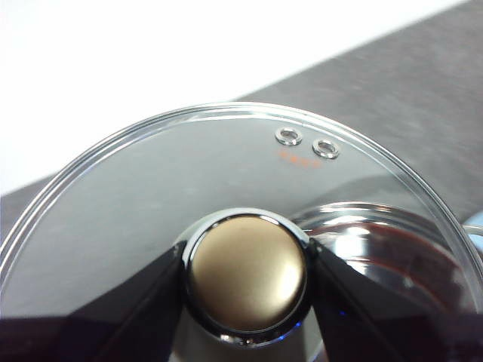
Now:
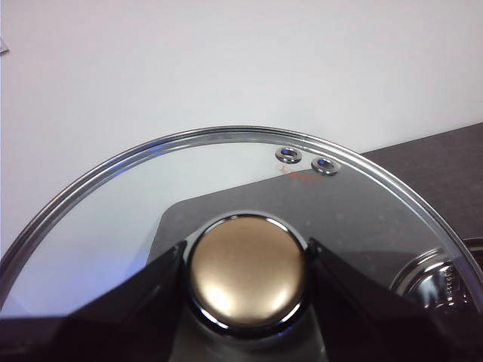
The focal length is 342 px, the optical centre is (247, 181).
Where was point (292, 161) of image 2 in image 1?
moved
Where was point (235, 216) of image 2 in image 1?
moved
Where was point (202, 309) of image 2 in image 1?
moved
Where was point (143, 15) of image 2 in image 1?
out of view
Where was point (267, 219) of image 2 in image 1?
moved
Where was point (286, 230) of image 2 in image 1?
moved
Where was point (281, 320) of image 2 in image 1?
moved
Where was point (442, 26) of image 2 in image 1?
out of view
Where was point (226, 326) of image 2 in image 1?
moved
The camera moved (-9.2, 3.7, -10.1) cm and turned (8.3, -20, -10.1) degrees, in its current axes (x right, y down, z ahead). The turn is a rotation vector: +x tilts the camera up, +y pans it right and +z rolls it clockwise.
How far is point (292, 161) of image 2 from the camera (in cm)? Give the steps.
Same point in image 1: it moved, so can't triangulate
Depth ≈ 19.1 cm
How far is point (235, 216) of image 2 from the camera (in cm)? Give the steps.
Same point in image 1: it moved, so can't triangulate
Depth ≈ 12.0 cm
